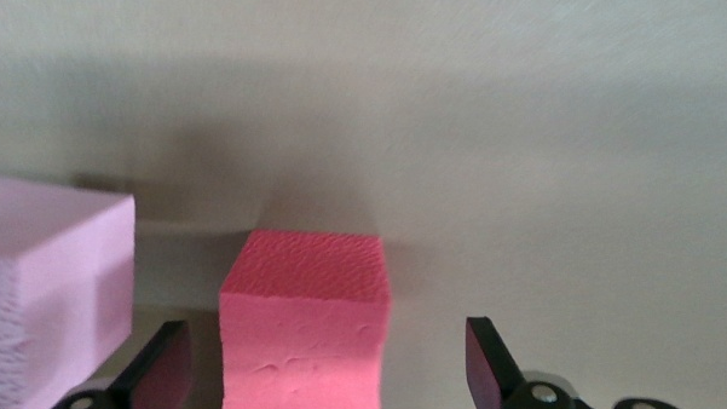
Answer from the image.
<question>Does the hand have to go higher or lower in its camera image to point at the pink block at pixel (304, 297)?</question>
<answer>up</answer>
